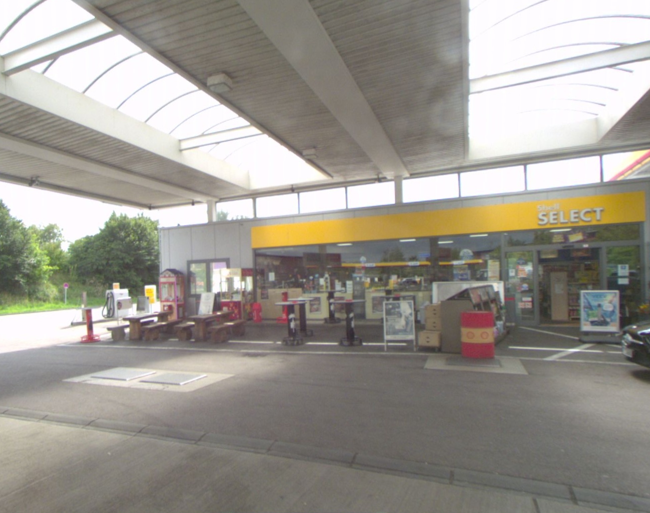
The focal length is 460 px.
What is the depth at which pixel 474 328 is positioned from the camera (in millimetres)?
9389

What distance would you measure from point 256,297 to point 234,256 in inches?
73.3

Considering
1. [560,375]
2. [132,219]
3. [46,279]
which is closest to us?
[560,375]

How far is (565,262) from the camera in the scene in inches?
798

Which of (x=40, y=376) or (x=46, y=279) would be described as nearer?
(x=40, y=376)

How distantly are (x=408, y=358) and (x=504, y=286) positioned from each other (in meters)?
5.79

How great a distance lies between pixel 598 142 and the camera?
14.0m

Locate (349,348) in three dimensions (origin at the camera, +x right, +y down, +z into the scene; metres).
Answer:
(0.48, 2.28, 11.42)

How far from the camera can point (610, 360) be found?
403 inches

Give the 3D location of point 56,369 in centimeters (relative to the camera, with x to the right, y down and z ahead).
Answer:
(-598, 250, 904)

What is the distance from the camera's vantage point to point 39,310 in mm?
27769

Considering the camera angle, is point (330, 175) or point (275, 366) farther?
point (330, 175)

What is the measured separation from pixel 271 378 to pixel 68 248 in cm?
3552

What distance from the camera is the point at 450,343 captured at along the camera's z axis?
1013 centimetres

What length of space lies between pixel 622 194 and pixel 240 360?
442 inches

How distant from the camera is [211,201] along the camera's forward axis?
17.5m

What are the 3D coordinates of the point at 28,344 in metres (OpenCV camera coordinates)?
(-10.17, 2.98, 13.77)

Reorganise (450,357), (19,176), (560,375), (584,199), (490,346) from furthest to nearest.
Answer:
1. (584,199)
2. (19,176)
3. (450,357)
4. (490,346)
5. (560,375)

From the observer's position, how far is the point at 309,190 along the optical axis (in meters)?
17.2

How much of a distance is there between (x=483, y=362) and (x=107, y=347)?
10095 millimetres

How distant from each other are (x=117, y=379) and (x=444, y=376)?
588 centimetres

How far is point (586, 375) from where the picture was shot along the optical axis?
882 centimetres

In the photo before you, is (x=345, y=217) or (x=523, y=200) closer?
(x=523, y=200)
